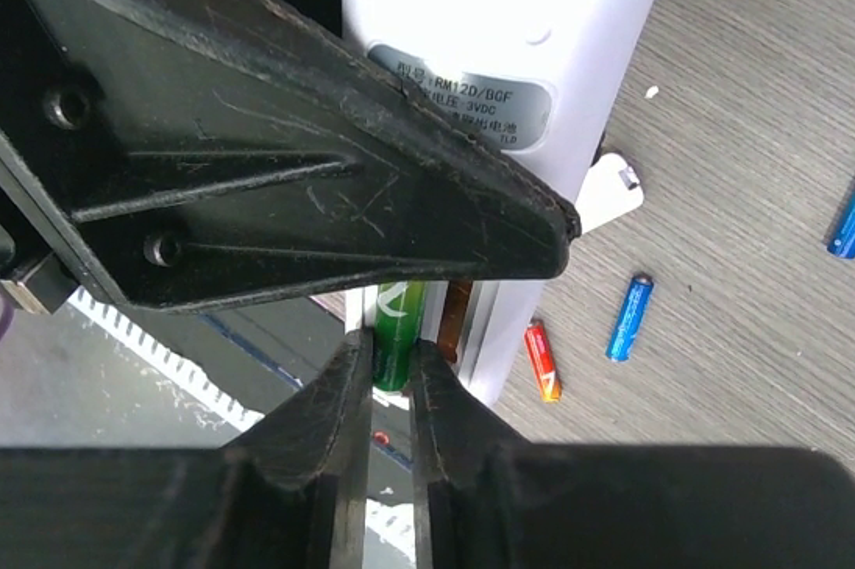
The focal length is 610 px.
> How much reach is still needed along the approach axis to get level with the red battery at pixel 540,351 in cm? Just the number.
8.4
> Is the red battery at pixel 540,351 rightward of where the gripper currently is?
Yes
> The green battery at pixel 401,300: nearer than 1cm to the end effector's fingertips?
No
